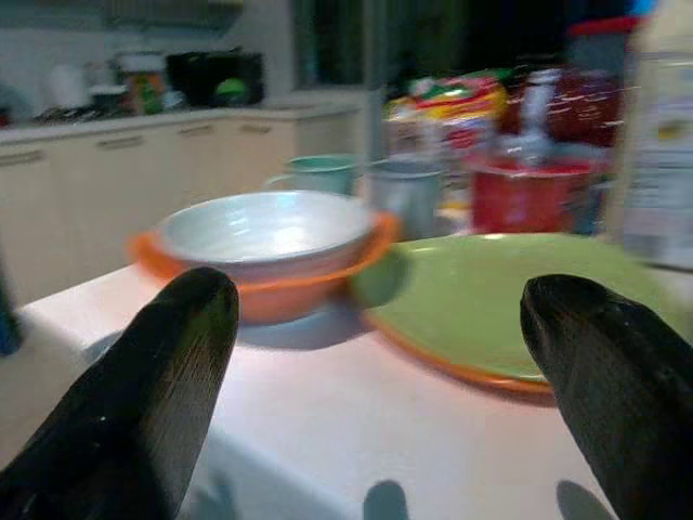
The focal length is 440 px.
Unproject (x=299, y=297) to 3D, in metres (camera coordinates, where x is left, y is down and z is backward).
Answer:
(0.030, 0.026, -0.277)

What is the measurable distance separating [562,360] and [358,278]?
249 mm

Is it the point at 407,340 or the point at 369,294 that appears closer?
the point at 407,340

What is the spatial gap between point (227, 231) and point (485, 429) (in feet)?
0.83

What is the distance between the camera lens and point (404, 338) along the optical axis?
27.1 centimetres

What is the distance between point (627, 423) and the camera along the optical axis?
67 mm

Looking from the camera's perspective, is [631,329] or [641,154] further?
[641,154]

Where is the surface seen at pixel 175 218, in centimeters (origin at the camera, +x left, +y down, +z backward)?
(13.7, -3.0, -35.0)

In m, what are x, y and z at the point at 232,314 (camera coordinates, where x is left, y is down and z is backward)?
(0.026, 0.013, -0.098)

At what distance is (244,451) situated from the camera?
0.21 m

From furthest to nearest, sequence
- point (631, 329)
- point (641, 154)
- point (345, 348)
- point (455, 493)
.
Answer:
point (641, 154), point (345, 348), point (455, 493), point (631, 329)

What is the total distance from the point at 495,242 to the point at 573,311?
1.138 ft

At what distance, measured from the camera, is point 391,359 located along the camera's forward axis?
0.903ft

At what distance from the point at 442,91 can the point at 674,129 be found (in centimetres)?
33.5

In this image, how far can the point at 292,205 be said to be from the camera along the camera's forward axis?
0.39 meters

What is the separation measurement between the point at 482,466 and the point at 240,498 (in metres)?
0.12

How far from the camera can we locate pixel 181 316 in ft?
0.24

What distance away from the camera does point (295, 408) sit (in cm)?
23.9

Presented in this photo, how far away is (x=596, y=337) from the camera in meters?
0.07

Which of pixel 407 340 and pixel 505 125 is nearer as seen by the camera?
pixel 407 340

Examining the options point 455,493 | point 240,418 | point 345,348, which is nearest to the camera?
point 455,493

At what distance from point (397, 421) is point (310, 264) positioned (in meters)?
0.10

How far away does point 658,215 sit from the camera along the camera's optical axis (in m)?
0.37
